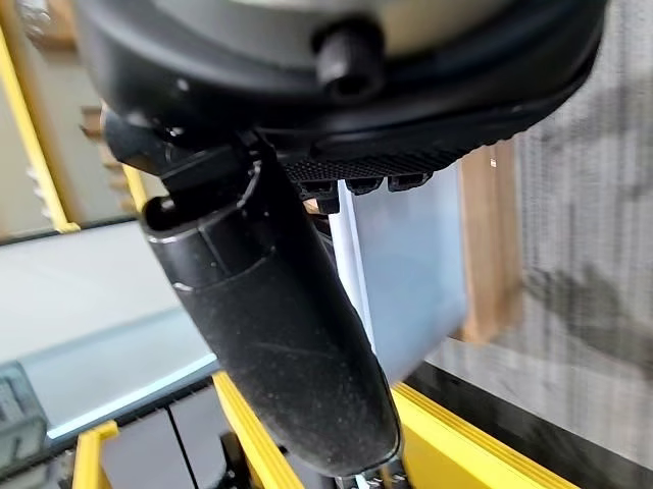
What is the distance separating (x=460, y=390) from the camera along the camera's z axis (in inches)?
34.36

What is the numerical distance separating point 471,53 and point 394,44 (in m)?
0.01

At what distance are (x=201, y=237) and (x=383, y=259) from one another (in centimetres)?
38.5

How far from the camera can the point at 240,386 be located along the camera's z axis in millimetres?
71

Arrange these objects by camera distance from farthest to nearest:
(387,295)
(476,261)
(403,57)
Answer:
1. (476,261)
2. (387,295)
3. (403,57)

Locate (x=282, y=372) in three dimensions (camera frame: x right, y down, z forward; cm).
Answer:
(-1.0, 2.6, 6.8)

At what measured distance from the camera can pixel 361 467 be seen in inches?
3.23

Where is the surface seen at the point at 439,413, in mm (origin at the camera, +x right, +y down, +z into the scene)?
(266, 374, 721)

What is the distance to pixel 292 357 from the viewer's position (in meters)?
0.07

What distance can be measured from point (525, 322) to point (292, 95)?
774 millimetres

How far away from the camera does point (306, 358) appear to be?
0.07 metres

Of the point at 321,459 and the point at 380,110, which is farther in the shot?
the point at 321,459

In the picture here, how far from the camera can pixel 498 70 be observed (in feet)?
0.16

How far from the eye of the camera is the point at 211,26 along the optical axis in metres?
0.04

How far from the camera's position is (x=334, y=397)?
7.1 centimetres

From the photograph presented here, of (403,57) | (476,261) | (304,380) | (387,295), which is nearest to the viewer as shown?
(403,57)

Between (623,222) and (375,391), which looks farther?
(623,222)

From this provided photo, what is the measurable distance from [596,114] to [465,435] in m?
0.65

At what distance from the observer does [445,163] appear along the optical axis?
0.289 feet

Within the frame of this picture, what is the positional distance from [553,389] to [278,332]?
0.82m

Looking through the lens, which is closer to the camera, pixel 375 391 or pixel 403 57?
pixel 403 57

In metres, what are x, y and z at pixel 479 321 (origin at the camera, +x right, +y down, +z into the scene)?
(0.289, 0.127, 0.579)

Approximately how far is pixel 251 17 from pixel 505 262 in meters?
0.68
